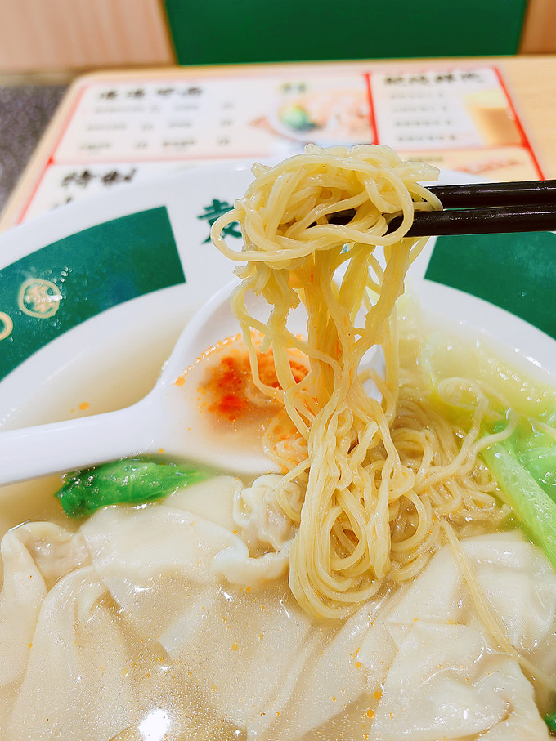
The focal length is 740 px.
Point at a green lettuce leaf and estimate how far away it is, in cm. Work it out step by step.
Position in the image: (124, 484)
Edges: (56, 494), (206, 471)
Span in pixels = sqrt((206 - 56)^2 + (494 - 471)^2) = 152 px
True span ≈ 4.8 cm
Distance = focal length * true span / span in pixels = 740 * 4.8 / 152 = 23.4 cm
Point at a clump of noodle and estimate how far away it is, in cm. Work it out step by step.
Position in the image: (330, 403)
Edges: (314, 149), (379, 586)
Span in pixels = sqrt((379 - 314)^2 + (586 - 149)^2) = 442 px
True span ≈ 13.0 cm
Distance = focal length * true span / span in pixels = 740 * 13.0 / 442 = 21.8 cm
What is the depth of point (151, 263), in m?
0.276
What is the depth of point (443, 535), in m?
0.223
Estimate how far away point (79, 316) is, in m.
0.268
